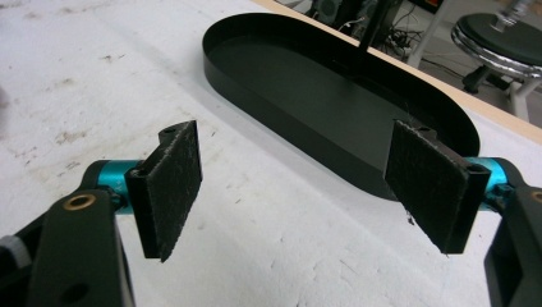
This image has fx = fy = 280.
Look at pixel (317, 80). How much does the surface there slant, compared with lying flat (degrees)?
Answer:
2 deg
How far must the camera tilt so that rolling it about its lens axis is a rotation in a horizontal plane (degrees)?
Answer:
41 deg
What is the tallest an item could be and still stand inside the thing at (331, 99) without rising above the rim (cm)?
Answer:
2.9 centimeters
